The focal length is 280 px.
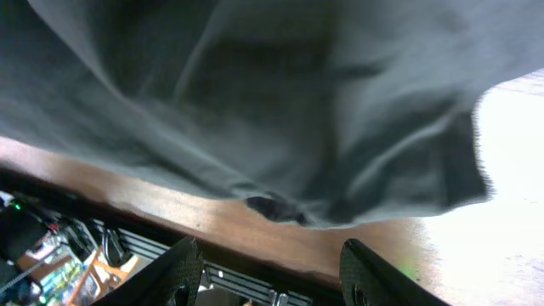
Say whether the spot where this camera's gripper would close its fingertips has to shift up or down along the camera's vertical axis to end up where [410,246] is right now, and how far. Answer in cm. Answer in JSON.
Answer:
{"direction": "down", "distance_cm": 4.3}

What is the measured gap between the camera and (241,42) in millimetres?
152

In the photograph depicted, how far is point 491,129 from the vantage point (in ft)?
0.493

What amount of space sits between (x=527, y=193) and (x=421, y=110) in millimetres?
87

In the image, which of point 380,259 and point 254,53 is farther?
point 254,53

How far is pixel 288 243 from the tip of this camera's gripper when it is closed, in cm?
19.3

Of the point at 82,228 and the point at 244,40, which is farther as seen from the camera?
the point at 82,228

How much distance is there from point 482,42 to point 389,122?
5.7cm

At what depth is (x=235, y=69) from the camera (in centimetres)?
15.8

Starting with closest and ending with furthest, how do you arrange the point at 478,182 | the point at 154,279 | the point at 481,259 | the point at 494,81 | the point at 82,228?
the point at 154,279, the point at 494,81, the point at 478,182, the point at 481,259, the point at 82,228

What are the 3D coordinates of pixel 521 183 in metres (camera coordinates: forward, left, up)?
(0.163, -0.151, -0.018)

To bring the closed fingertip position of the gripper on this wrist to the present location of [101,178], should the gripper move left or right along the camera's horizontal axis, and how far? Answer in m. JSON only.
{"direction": "left", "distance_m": 0.197}

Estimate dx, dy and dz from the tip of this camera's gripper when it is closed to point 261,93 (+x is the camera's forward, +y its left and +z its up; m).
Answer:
(0.068, 0.005, 0.070)

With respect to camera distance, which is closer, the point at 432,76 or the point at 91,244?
the point at 432,76

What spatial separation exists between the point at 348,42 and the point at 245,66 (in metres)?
0.057

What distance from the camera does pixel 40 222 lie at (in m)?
0.380

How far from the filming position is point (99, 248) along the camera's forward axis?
15.10 inches

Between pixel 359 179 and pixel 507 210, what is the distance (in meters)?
0.095

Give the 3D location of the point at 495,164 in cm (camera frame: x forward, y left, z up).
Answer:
(16.1, -13.3, -0.7)

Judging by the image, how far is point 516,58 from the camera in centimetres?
12.6

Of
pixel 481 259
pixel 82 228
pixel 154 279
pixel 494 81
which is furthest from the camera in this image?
pixel 82 228

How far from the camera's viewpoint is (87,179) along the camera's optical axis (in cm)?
33.5

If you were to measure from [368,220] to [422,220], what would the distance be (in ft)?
0.136

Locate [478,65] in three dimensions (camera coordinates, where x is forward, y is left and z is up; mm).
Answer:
(132, -101, 42)

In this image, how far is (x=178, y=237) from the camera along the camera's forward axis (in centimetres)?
34.0

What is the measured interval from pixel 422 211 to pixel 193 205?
0.699 feet

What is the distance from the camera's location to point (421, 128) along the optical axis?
162 mm
